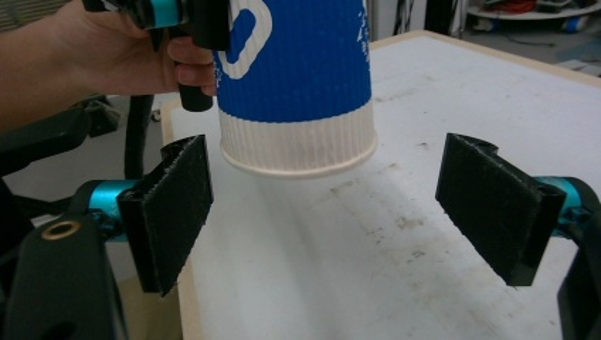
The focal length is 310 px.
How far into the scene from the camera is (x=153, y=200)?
73 mm

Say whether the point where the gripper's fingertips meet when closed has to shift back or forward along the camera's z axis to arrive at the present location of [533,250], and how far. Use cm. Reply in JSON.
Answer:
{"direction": "back", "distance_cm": 3.9}

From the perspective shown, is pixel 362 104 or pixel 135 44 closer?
pixel 362 104

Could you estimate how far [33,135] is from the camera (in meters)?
0.357

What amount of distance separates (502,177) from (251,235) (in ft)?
0.714

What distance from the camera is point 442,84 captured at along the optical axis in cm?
44.1

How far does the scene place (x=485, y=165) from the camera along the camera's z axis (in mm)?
86

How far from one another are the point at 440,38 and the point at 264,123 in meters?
0.600

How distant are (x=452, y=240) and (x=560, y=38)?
8.936ft

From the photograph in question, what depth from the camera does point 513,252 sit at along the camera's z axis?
0.252 ft

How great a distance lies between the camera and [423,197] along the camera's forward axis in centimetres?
27.3

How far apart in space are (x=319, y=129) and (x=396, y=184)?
0.198m

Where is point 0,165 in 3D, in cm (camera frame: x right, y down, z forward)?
(-34.3, -0.5, 35.0)

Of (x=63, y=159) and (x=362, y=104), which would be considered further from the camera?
(x=63, y=159)

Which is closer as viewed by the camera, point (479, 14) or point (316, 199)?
point (316, 199)

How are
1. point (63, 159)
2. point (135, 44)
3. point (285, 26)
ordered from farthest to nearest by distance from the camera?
point (63, 159) > point (135, 44) > point (285, 26)

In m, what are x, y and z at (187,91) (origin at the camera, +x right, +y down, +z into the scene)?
(-0.080, -0.056, 0.219)

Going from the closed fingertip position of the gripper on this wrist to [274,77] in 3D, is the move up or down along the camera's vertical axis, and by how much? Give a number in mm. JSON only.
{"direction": "up", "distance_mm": 39}

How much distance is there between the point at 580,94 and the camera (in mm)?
371

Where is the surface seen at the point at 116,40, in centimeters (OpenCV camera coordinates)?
(-12.0, -8.4, 19.9)

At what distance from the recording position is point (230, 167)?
35.2cm

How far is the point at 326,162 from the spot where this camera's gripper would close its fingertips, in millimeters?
12

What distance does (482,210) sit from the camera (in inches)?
3.46

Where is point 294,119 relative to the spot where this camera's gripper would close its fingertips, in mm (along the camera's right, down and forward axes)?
(-11, -25, 1)

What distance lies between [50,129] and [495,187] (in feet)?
1.471

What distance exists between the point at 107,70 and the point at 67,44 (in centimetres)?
2.6

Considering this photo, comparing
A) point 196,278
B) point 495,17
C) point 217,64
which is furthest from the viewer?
point 495,17
